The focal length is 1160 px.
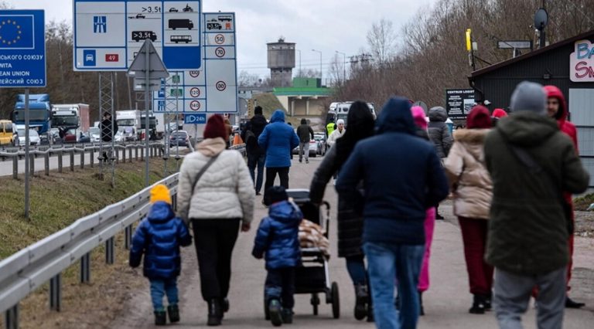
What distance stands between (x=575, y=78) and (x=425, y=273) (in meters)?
19.7

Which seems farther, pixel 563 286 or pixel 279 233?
pixel 279 233

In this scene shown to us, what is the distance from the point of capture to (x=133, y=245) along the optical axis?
9.52m

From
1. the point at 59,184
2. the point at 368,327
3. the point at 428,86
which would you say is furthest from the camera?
the point at 428,86

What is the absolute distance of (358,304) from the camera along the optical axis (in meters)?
9.50

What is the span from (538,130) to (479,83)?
1046 inches

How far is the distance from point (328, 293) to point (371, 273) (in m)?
2.49

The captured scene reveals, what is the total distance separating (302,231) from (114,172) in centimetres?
2158

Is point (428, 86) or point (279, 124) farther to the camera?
point (428, 86)

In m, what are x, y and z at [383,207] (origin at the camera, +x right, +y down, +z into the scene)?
(0.53, 0.27, 7.22)

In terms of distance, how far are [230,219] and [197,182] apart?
399 mm

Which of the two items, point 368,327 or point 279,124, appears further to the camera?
point 279,124

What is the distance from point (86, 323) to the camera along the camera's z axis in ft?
30.5

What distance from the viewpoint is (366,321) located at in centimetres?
958

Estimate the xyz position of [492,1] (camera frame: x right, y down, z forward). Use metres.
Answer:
(12.59, -10.55, 75.12)

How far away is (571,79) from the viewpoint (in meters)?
28.4

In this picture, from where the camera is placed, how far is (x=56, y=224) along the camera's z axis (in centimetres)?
1981

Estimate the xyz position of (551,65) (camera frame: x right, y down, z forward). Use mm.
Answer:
(6560, -2566, 30078)

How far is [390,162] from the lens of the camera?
7242 millimetres

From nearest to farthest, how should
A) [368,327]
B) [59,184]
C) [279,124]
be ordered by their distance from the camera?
[368,327] → [279,124] → [59,184]

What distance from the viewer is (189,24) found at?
90.1 feet

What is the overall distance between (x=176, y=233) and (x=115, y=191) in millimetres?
18774

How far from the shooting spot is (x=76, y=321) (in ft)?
30.6
